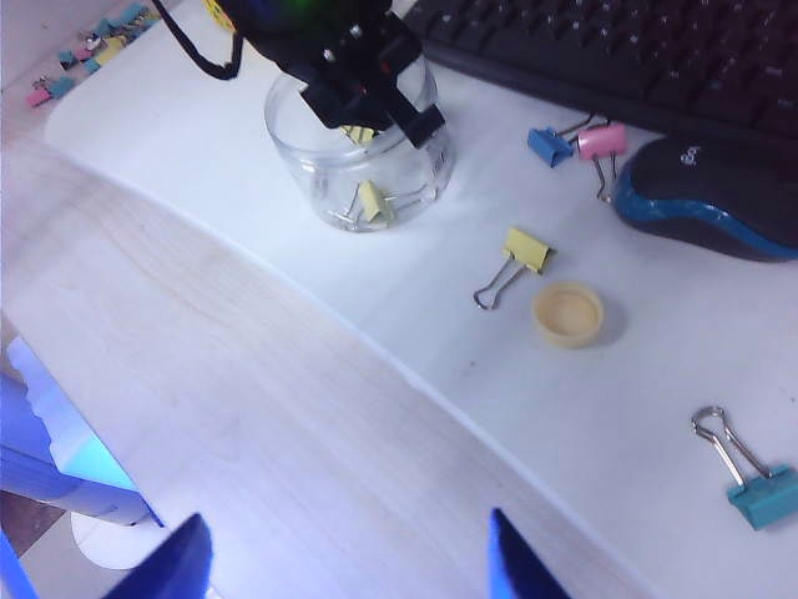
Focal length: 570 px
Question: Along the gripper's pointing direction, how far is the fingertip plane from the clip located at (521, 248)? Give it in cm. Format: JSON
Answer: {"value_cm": 21}

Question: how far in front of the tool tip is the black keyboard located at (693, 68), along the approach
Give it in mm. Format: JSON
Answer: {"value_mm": 283}

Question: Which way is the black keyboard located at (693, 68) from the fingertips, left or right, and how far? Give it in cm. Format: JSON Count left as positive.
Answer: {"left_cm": -17}

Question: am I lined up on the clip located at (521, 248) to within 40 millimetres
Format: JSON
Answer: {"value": false}

